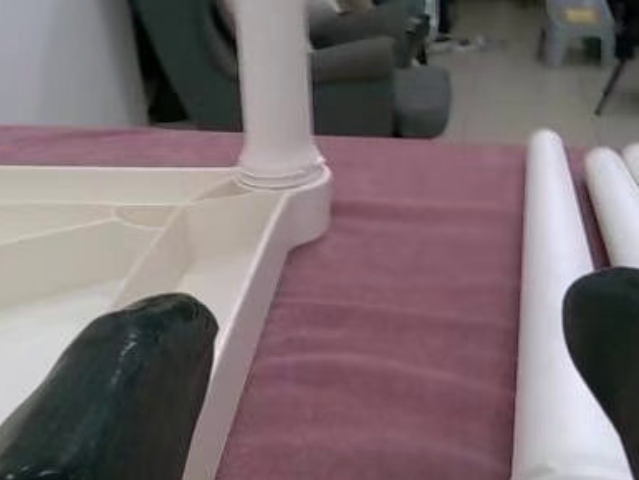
Question: Estimate the extra distance from the camera to pixel (454, 197) compared with pixel (22, 417). Use millimetres.
Answer: 369 mm.

Question: Pixel (254, 434) — depth, in millimetres?
Answer: About 245 mm from the camera.

Question: Please estimate how far pixel (466, 364) lies from pixel (454, 197). Use millimetres.
Answer: Around 176 mm, point to point.

